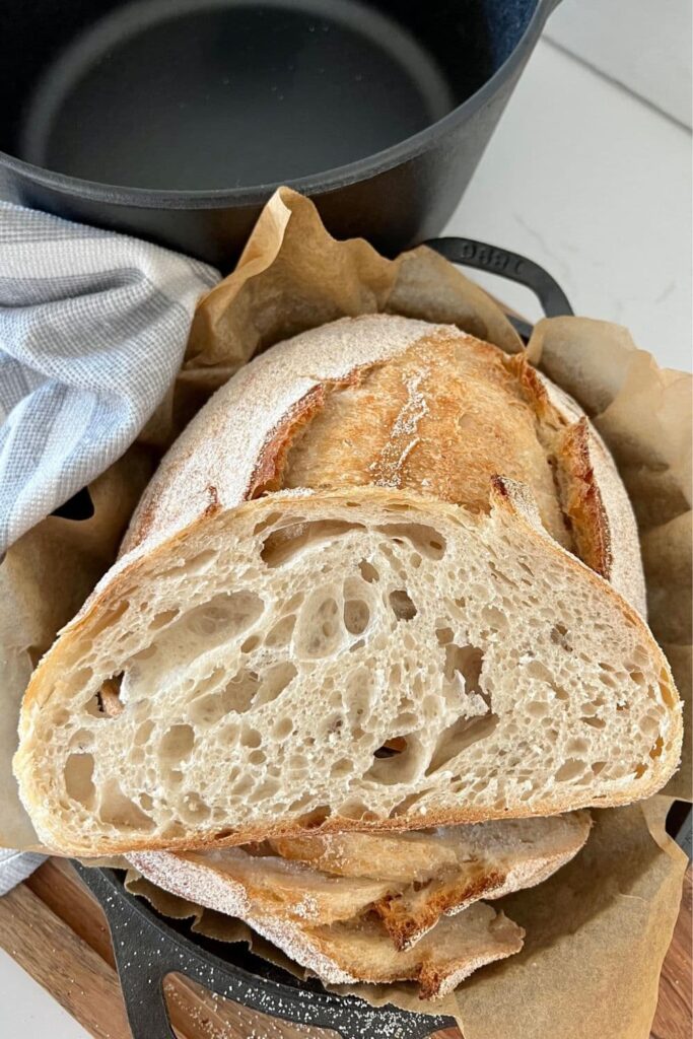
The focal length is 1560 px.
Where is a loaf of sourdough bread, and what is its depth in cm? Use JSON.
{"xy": [357, 612], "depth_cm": 49.7}
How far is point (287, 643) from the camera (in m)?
0.489
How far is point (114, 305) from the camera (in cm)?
55.8
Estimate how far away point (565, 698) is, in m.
0.498
